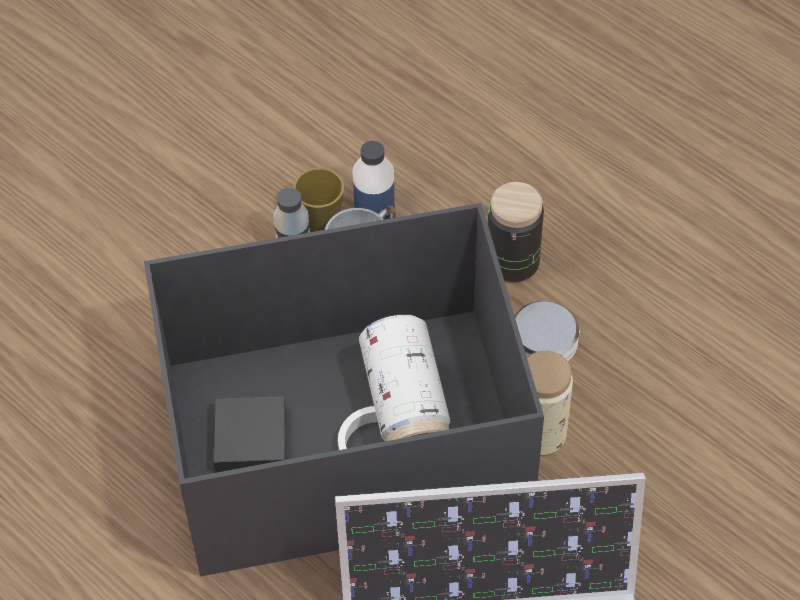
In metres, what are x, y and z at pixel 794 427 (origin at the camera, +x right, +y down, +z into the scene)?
(0.480, 0.155, 2.277)

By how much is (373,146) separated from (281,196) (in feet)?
0.437

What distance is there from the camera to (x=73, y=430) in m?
2.287

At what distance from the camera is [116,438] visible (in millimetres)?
2280

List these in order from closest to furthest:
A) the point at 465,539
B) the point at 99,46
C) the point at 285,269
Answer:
the point at 465,539, the point at 285,269, the point at 99,46

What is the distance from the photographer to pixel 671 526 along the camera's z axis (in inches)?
86.72

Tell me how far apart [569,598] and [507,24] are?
2.957ft

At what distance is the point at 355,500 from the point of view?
1.990 m

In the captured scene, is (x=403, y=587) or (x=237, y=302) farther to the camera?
(x=237, y=302)

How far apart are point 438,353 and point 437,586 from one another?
349 millimetres

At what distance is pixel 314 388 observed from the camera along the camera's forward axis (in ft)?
7.592

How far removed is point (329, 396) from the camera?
7.569ft

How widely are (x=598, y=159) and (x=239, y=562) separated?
0.757 m

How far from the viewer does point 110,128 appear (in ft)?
8.399

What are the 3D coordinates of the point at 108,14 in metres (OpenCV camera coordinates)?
(-0.418, -0.409, 2.681)

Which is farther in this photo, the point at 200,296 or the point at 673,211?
the point at 673,211

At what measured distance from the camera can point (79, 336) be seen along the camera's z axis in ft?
7.762

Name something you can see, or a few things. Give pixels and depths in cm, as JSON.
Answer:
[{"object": "bottle", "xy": [373, 179], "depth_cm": 236.7}]
